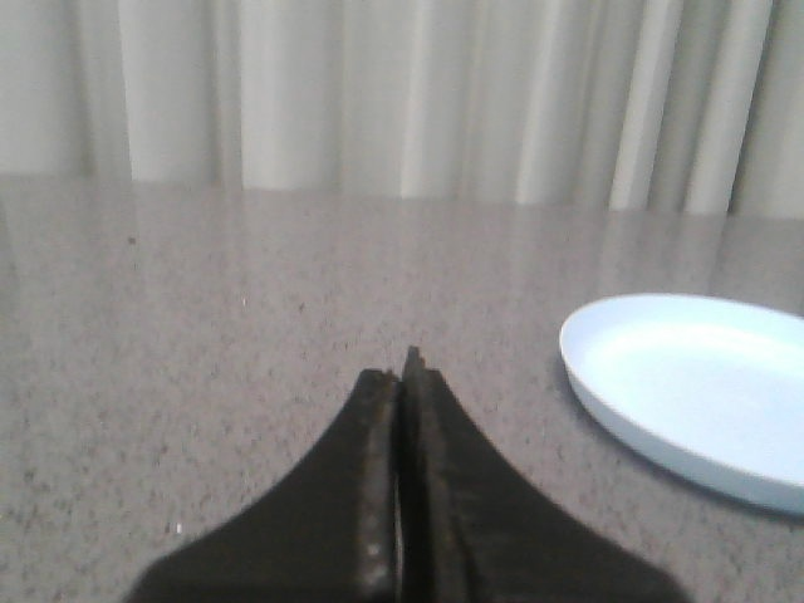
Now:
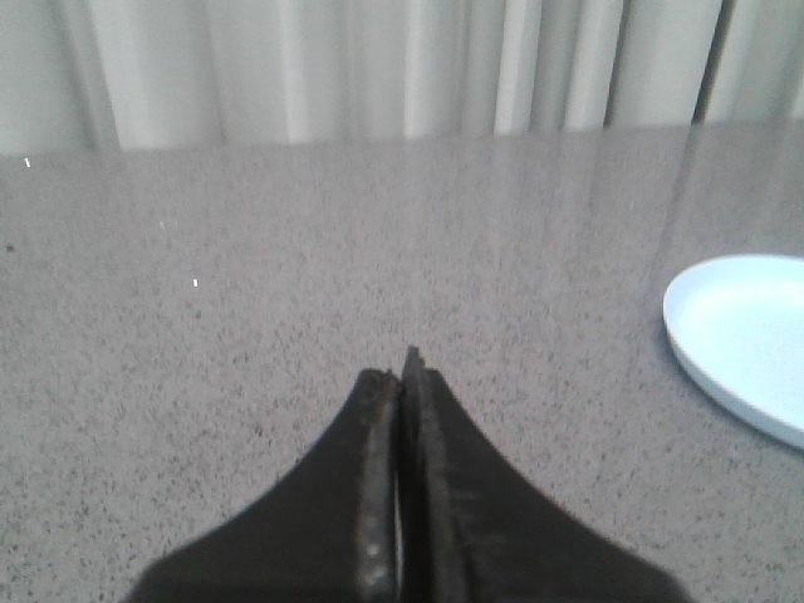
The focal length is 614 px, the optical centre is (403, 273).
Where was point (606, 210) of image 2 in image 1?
[738, 280]
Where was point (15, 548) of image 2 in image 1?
[87, 472]
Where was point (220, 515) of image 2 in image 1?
hidden
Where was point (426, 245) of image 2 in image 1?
[539, 286]
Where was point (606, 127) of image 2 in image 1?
[729, 220]
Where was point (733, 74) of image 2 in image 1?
out of view
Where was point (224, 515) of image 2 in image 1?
hidden
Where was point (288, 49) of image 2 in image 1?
[413, 112]
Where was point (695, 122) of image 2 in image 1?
out of view
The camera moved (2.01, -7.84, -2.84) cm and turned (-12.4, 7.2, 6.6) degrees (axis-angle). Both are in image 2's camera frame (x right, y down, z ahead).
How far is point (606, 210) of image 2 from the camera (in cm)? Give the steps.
Same point in image 1: (738, 280)
Lens distortion: small
Corrected for the turn = (738, 280) rotated by (12.4, -7.2, -6.6) degrees = (642, 115)
Disparity in y = 115 - 210 = -95 px
Pixels from centre = 115 - 273 = -158 px
Depth = (focal length * move down - pixels from centre * move ahead) / disparity = (614 * (-7.84) - (-158) * (-2.84)) / (-95) = (-4813.76 - 448.72) / (-95) = -5262.48 / (-95) = 55.4 cm
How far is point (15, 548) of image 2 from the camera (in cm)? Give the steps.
Same point in image 1: (87, 472)
Lens distortion: small
Corrected for the turn = (87, 472) rotated by (12.4, -7.2, -6.6) degrees = (21, 381)
Disparity in y = 381 - 548 = -167 px
Pixels from centre = 381 - 273 = 108 px
Depth = (focal length * move down - pixels from centre * move ahead) / disparity = (614 * (-7.84) - 108 * (-2.84)) / (-167) = (-4813.76 - (-306.72)) / (-167) = -4507.04 / (-167) = 27.0 cm
